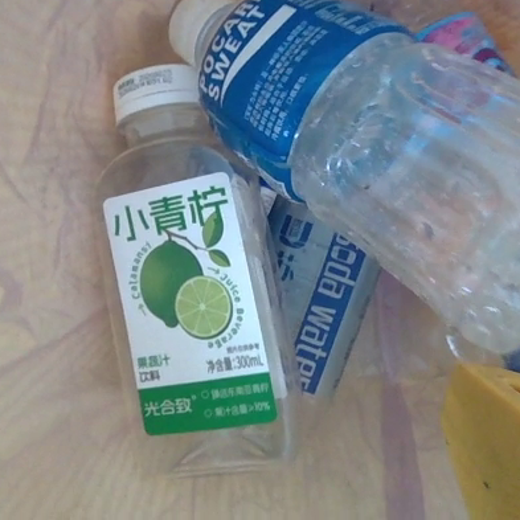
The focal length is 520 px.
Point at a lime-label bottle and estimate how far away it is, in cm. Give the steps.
Location: (188, 323)
Opposite edges: (151, 68), (226, 470)
Size in pixels = sqrt((226 - 151)^2 + (470 - 68)^2) = 409 px
Real size ≈ 15.7 cm
Depth = focal length * real size / size in pixels = 520 * 15.7 / 409 = 20.0 cm
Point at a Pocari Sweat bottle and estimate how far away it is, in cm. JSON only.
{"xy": [379, 136], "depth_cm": 14.1}
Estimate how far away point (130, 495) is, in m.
0.181
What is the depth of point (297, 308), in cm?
23.4
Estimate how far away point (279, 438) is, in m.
0.191
